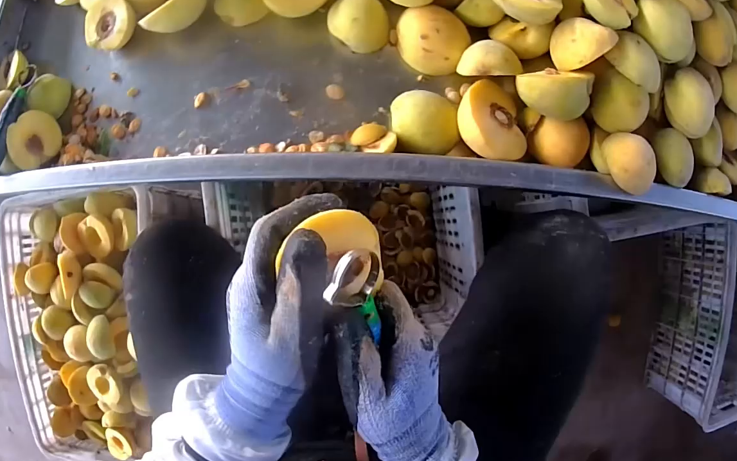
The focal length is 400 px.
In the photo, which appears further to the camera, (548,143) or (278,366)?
(548,143)

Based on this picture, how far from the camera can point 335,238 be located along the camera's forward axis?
218mm

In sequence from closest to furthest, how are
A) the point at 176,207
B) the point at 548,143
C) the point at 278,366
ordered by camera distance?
the point at 278,366 → the point at 548,143 → the point at 176,207

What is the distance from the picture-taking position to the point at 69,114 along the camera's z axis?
1.163ft

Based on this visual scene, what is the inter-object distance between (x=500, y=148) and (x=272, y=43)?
0.799 ft

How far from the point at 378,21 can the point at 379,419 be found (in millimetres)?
338

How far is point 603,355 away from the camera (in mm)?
722

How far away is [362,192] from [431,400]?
53.3cm

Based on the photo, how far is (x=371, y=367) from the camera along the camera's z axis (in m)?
0.217

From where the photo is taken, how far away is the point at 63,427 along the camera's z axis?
0.534 m

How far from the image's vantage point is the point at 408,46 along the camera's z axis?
0.349 m

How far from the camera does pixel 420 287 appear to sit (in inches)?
28.87

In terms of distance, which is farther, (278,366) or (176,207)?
(176,207)

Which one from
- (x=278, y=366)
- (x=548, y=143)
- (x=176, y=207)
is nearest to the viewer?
(x=278, y=366)

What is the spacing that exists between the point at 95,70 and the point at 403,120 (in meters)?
0.362

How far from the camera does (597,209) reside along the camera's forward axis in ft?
2.543

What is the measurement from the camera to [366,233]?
0.223m

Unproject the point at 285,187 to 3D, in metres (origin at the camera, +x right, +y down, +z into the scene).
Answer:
(-0.158, -0.084, 0.744)

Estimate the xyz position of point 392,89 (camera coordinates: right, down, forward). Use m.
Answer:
(0.027, -0.136, 0.367)

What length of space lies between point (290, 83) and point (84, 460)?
0.730 m

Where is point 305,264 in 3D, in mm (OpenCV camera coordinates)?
(-33, 18, 203)

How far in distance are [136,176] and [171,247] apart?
0.122 metres
